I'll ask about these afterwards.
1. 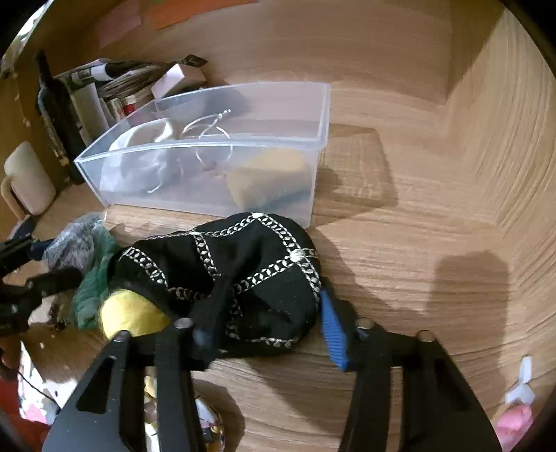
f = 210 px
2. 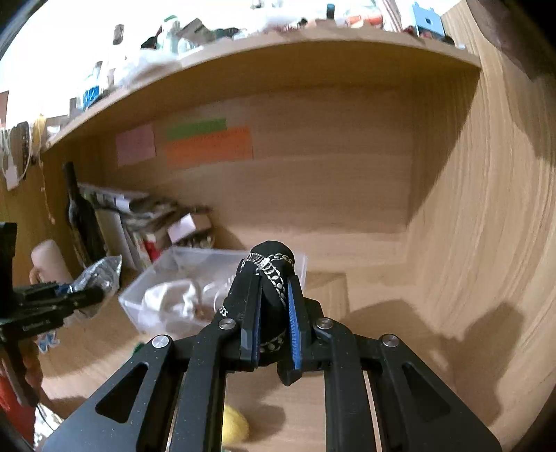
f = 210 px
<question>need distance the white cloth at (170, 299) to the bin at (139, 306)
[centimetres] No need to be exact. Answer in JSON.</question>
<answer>{"answer_cm": 5}</answer>
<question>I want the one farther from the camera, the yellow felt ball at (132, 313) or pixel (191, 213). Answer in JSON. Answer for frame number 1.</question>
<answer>{"answer": "pixel (191, 213)"}</answer>
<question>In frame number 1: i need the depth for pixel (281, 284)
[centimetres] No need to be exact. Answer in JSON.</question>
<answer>{"answer_cm": 11}</answer>
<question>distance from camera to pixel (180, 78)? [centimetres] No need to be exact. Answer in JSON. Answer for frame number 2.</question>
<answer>{"answer_cm": 18}</answer>
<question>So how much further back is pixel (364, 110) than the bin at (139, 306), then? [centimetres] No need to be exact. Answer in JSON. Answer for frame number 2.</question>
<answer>{"answer_cm": 8}</answer>
